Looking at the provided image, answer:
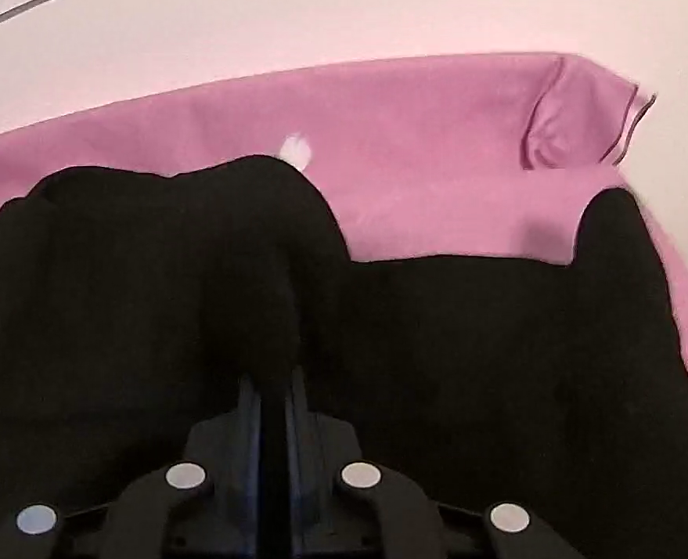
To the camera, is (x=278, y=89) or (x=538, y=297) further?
(x=278, y=89)

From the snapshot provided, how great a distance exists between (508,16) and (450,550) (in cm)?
30.2

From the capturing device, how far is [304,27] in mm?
271

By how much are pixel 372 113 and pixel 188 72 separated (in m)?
0.12

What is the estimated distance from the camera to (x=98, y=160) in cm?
30.8

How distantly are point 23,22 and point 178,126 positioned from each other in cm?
14.2

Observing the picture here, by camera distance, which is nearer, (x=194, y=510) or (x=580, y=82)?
(x=194, y=510)

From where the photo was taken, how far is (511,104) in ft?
0.96

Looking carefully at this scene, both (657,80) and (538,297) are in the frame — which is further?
(657,80)

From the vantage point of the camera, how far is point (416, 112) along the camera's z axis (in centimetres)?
29.6

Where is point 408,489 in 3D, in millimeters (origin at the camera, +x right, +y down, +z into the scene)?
(13, 37, 80)

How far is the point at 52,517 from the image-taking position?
64 millimetres

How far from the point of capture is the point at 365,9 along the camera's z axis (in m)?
0.26

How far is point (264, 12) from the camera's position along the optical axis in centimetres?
26.3

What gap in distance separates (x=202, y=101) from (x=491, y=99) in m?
0.19

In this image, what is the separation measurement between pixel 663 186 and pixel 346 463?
0.42 metres

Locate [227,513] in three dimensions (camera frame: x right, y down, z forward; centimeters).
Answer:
(-1.9, 4.1, 7.5)

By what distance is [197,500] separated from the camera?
74mm

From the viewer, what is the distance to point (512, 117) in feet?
0.97

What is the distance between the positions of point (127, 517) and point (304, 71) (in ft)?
0.92

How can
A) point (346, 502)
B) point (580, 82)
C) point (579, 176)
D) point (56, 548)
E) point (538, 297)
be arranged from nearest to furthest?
point (56, 548)
point (346, 502)
point (538, 297)
point (579, 176)
point (580, 82)

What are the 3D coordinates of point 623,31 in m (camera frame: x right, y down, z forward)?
(0.206, -0.169, 0.266)

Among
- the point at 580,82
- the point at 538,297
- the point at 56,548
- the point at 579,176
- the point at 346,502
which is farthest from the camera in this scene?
the point at 580,82
